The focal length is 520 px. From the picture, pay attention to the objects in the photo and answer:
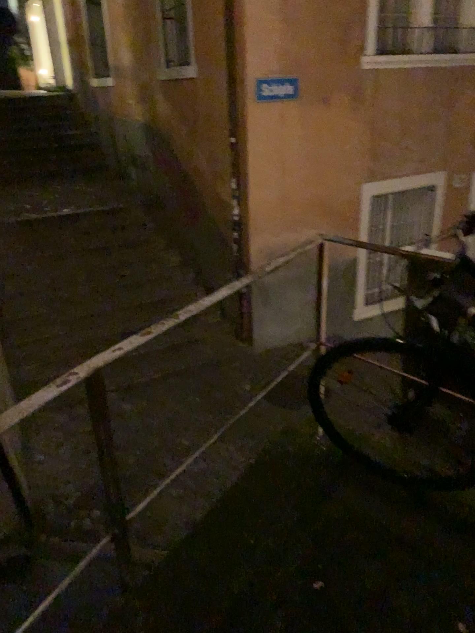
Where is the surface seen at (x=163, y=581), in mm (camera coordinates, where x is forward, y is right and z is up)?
(1656, -232, -862)

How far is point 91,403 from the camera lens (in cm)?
114

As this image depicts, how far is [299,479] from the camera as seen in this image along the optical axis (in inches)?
80.8

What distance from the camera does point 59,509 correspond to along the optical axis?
384 cm

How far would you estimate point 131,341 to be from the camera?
1.17m

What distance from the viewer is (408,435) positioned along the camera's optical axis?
1.96 metres

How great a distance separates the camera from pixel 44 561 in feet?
10.2

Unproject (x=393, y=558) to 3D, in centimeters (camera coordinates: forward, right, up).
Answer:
(168, 50, -80)

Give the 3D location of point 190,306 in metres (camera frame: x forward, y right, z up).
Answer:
(1.35, -0.12, 0.01)

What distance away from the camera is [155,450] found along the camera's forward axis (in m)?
4.49

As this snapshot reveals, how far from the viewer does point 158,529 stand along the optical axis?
11.6 ft

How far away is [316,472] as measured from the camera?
6.86ft

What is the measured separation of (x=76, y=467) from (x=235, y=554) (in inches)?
117

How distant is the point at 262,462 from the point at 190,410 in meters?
2.92

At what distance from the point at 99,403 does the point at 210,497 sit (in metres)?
2.91
